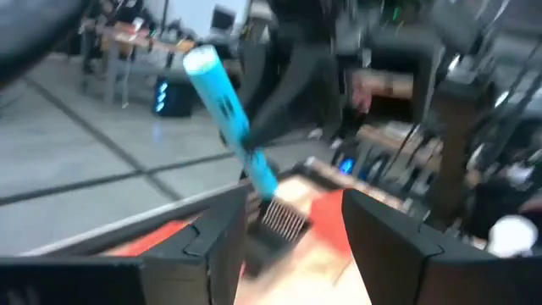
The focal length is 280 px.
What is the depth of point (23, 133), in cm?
215.0
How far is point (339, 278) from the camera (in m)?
0.438
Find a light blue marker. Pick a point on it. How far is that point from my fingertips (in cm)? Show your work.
Where the fingertips would meet: pixel (298, 203), depth ≈ 11.0 cm
Light blue marker: pixel (204, 68), depth ≈ 13.5 cm
Forward = object depth - fingertip depth = 13.5 - 11.0 = 2.5 cm
Right of the fingertips ≈ -4.4 cm
Down from the fingertips ≈ -6.2 cm
Total distance = √(forward² + right² + down²) = √(2.5² + (-4.4)² + (-6.2)²) = 8.0 cm
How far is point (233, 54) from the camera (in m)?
0.248
